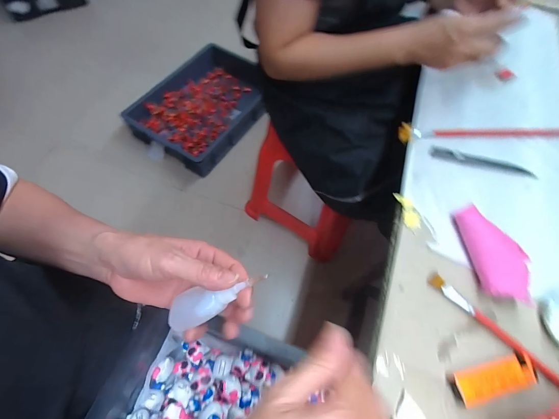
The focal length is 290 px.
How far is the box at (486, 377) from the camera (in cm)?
26.8
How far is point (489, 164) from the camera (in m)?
0.387
